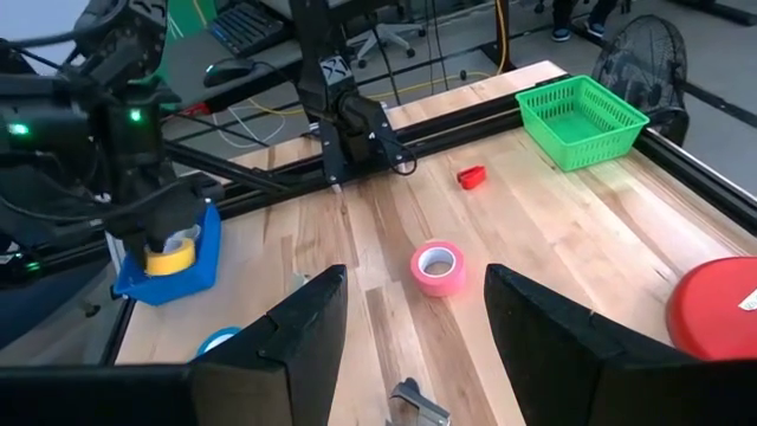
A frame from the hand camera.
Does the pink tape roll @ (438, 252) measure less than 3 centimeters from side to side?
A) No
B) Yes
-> A
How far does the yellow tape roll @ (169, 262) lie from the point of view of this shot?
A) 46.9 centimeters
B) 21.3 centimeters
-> A
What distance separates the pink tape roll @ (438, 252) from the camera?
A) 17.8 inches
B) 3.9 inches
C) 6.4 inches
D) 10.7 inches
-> A
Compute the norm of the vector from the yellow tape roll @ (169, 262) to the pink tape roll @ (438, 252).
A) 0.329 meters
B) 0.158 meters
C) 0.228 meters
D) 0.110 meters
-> A
